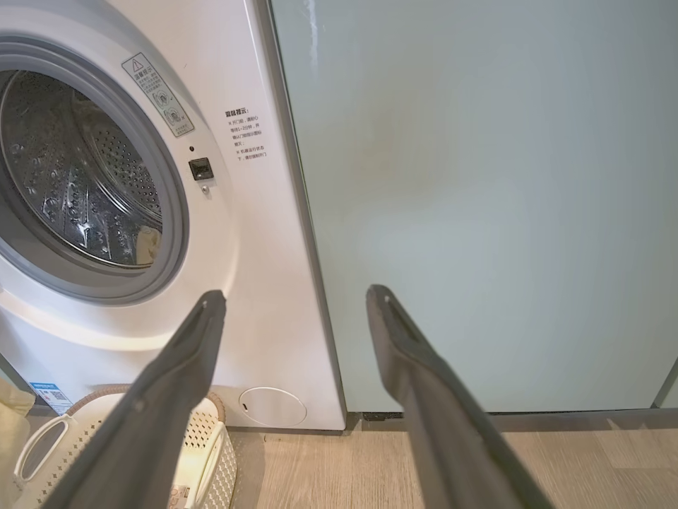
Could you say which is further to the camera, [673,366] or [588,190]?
[673,366]

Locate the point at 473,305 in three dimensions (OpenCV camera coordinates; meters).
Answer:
(0.155, 0.060, 0.422)

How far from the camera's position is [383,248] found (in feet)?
1.262

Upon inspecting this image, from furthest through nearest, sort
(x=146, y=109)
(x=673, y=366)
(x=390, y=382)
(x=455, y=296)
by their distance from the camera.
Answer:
(x=673, y=366), (x=455, y=296), (x=146, y=109), (x=390, y=382)

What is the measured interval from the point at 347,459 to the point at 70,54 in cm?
65.4

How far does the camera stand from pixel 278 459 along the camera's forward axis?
0.578 m

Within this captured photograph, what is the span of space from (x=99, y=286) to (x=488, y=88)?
0.542m

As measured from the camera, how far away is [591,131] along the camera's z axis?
314mm

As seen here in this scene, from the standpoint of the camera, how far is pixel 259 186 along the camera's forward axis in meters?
0.350

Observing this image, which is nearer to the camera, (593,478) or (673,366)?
(673,366)

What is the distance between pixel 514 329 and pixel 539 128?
0.237 metres

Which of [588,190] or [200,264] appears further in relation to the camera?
[200,264]

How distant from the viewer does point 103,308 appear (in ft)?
1.604

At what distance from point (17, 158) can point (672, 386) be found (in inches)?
37.45

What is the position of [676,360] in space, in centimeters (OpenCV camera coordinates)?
(41.7, 13.1, 45.6)

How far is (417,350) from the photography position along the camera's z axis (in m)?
0.084

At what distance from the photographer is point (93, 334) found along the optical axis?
0.513 meters

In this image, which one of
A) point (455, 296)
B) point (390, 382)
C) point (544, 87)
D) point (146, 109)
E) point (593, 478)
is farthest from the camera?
point (593, 478)

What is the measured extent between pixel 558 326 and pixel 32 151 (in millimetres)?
731

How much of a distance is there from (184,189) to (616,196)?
434mm

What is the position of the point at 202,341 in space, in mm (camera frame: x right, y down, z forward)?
(-34, 22, 82)

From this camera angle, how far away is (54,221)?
1.636 ft

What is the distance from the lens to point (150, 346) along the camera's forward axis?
505 millimetres
